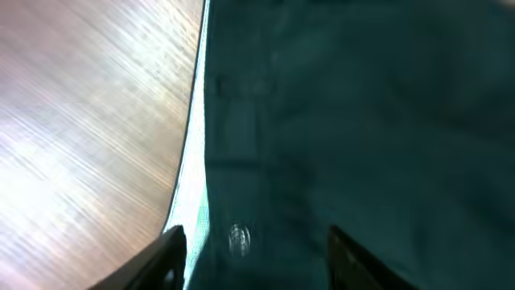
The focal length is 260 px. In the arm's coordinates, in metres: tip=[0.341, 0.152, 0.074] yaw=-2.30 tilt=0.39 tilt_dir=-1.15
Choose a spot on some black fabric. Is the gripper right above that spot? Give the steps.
Black fabric: at (360, 87)
Going straight down, the gripper lands at: (235, 181)
Offset right in the image ≈ 0.090 m
Offset up in the image ≈ 0.067 m
Image right, in the arm's axes = (cos(yaw), sin(yaw)) = (cos(-2.30), sin(-2.30)) = (-0.666, -0.746)
Image up, in the arm's axes = (-sin(yaw), cos(yaw)) = (0.746, -0.666)
Move = offset right * image right + offset up * image up = 0.090 * (-0.666, -0.746) + 0.067 * (0.746, -0.666) = (-0.010, -0.112) m
Goal = tip + move = (0.341, 0.152) + (-0.010, -0.112) = (0.331, 0.040) m
Distance to move = sqrt((-0.010)^2 + (-0.112)^2) = 0.112 m
Lined up (within 0.02 m)? 0.112 >= 0.02, so no
